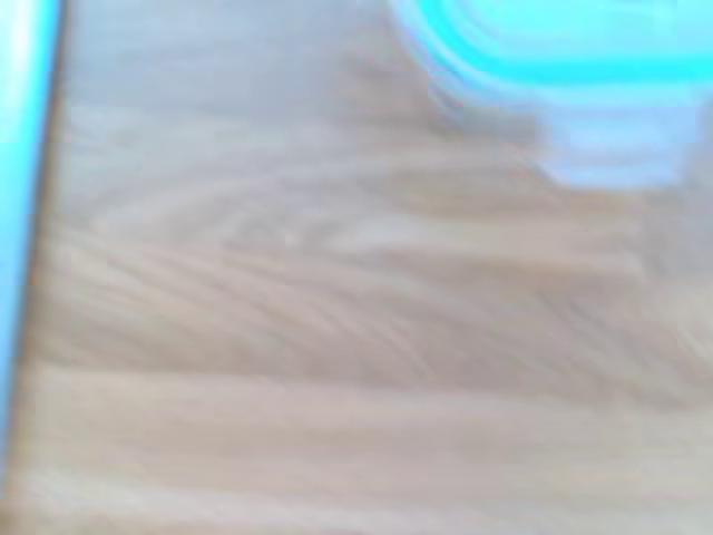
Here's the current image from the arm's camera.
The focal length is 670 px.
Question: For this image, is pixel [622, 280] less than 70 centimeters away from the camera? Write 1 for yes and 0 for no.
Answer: 1

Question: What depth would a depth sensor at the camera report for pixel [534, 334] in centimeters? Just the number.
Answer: 28.1

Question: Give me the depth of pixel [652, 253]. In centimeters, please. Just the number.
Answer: 28.3

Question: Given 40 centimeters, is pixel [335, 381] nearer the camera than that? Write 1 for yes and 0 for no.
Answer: 1

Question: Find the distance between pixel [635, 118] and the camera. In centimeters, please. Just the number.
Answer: 28.5

